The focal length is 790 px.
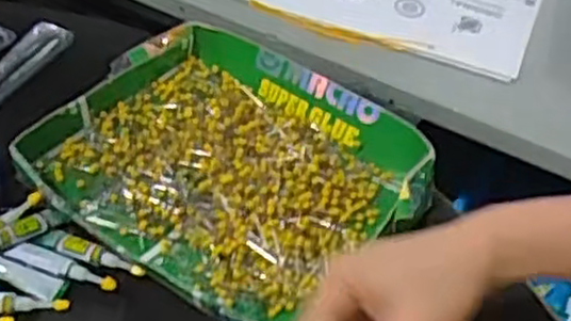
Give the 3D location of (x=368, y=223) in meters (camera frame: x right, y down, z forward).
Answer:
(0.060, 0.046, 0.576)

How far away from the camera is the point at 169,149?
24.07 inches

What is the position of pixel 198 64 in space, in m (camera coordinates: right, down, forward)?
(-0.074, -0.082, 0.683)

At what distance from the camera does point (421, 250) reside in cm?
40.5

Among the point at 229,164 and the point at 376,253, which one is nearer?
the point at 376,253

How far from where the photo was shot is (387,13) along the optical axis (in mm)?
735

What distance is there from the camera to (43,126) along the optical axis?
1.945 feet

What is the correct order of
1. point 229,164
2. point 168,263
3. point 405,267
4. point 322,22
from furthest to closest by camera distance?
1. point 322,22
2. point 229,164
3. point 168,263
4. point 405,267

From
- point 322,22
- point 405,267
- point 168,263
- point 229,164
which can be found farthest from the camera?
point 322,22

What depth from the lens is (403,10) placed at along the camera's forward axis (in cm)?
73.8

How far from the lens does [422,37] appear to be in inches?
27.99

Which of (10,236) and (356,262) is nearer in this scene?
(356,262)

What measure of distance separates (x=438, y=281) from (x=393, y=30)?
14.76 inches

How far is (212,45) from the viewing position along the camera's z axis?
2.195ft

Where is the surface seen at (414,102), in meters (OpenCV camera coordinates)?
(0.111, -0.049, 0.674)

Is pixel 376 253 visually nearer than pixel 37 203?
Yes

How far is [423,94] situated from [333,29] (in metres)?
0.10

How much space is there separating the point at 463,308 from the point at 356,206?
19.8 cm

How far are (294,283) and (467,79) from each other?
26.1 cm

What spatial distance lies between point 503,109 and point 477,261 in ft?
0.94

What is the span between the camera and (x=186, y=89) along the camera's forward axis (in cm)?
66.5

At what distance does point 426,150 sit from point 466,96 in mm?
104

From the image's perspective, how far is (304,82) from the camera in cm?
63.8
